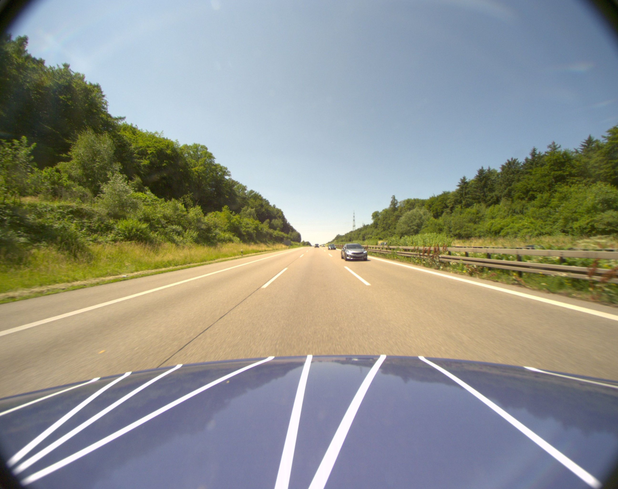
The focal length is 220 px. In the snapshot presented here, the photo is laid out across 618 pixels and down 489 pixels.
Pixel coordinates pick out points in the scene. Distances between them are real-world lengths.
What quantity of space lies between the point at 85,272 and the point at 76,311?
8.15 metres

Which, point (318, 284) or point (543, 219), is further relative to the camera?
point (543, 219)

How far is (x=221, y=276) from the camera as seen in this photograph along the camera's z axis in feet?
38.7

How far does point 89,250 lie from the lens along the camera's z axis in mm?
13429

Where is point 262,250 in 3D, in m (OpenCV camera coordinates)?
(-10.05, 0.79, 45.64)

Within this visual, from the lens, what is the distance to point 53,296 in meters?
7.64

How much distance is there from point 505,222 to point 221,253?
50576 mm

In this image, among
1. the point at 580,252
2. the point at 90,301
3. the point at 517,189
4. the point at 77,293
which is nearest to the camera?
the point at 90,301

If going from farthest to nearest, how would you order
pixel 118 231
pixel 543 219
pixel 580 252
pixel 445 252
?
1. pixel 543 219
2. pixel 118 231
3. pixel 445 252
4. pixel 580 252

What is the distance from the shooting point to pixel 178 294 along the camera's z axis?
302 inches

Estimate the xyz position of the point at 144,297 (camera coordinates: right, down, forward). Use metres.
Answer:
(-5.60, 1.69, 7.34)

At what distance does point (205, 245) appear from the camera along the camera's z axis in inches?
1126

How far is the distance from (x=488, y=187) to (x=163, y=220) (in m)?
92.4

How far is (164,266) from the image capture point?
16.5 m

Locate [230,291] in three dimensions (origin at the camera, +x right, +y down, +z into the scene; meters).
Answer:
(-2.89, 1.62, 7.85)

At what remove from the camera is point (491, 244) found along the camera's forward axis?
38657mm

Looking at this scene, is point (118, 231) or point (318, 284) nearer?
point (318, 284)

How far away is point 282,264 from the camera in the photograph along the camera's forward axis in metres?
17.8

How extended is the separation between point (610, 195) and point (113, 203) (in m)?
56.6

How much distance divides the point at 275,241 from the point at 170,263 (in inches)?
2446

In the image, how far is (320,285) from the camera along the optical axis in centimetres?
852

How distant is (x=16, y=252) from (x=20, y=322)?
358 inches

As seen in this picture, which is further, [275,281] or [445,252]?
[445,252]
